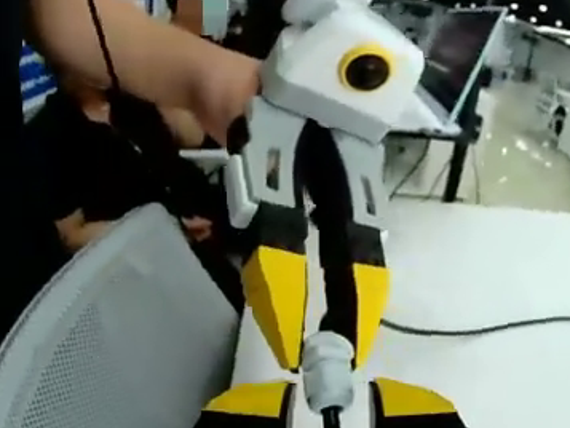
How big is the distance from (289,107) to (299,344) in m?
0.110

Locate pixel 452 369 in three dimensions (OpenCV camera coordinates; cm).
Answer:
(17.8, 17.0, 30.6)

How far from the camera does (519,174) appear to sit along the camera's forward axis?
2.624m

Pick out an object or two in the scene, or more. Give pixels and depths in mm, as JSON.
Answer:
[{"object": "gland", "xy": [328, 372], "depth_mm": 110}]

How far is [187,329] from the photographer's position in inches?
12.46

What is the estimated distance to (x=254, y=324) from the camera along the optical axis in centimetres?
37.2

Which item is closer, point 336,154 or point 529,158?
point 336,154

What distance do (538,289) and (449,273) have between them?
0.153m

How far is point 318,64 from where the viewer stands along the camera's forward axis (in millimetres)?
140

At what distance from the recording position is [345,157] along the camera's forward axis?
0.565 ft

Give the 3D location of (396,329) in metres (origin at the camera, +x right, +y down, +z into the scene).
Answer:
(0.128, 0.135, 0.361)

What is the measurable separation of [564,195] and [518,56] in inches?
131.99

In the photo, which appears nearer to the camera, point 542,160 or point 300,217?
point 300,217

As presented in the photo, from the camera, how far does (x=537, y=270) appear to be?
43.0 centimetres

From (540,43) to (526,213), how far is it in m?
5.666

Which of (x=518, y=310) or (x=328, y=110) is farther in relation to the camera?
(x=518, y=310)

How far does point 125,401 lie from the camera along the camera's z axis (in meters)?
0.232

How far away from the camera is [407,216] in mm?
561
